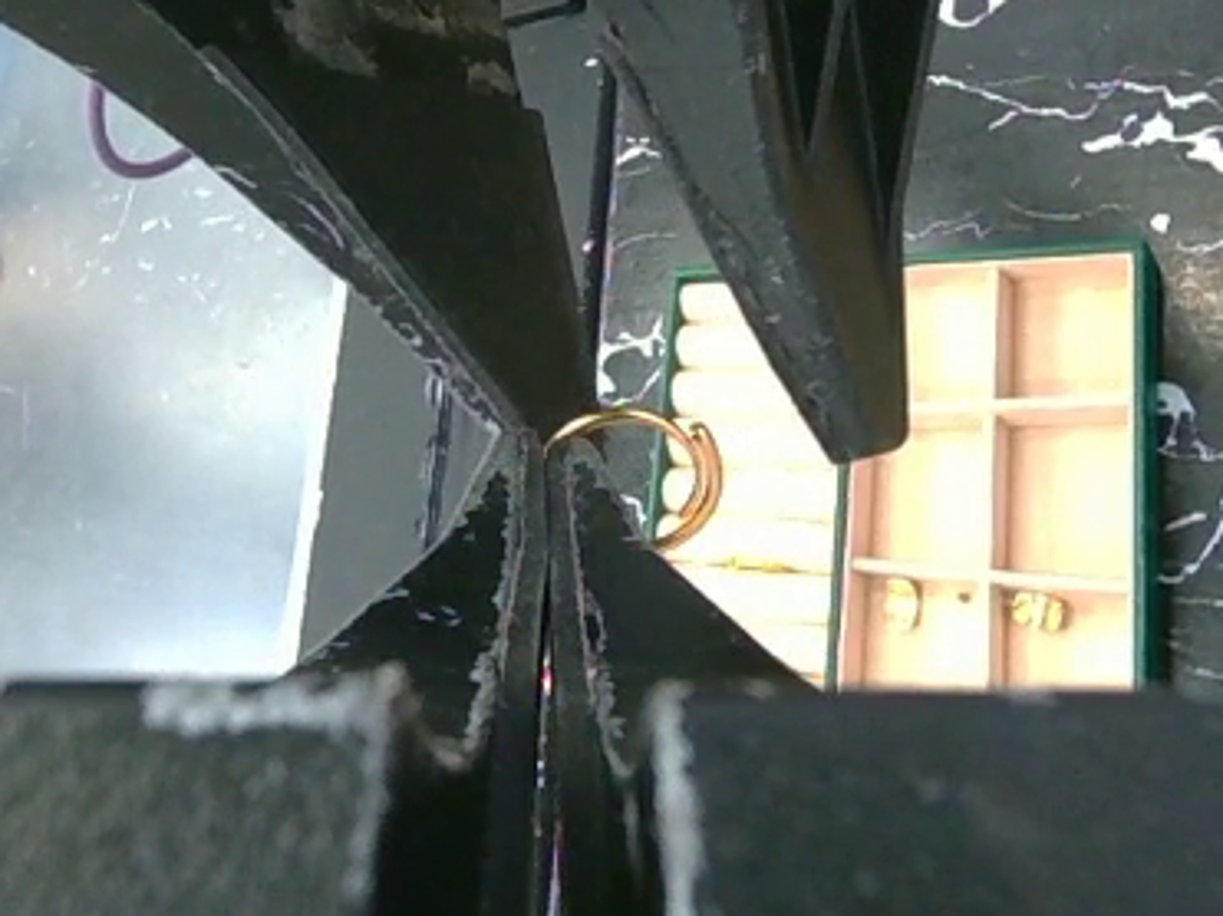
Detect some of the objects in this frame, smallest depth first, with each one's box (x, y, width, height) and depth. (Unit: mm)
gold earring: [1009, 590, 59, 43]; 371 mm
green jewelry box: [666, 244, 494, 445]; 384 mm
gold earring: [883, 577, 40, 56]; 393 mm

